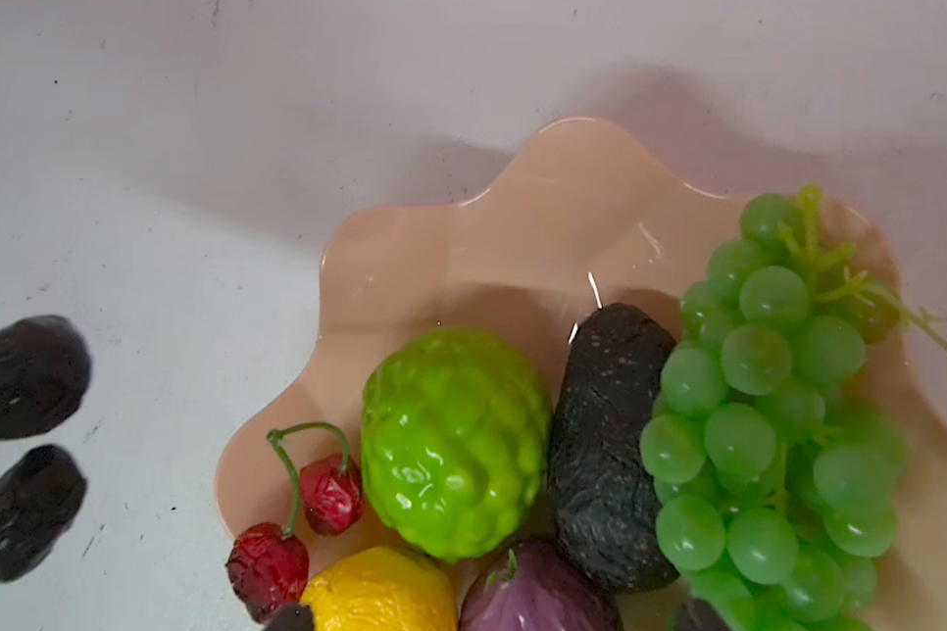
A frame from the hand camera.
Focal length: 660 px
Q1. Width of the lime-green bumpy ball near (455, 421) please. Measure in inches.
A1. 2.4 in

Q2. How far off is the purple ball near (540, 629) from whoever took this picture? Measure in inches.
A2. 8.0 in

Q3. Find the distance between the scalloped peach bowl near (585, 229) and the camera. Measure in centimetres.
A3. 26.0 cm

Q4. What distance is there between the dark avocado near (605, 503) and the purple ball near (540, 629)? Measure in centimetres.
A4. 4.1 cm

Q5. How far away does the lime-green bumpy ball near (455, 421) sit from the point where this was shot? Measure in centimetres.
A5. 21.1 cm

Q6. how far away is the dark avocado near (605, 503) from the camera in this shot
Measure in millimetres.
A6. 208 mm

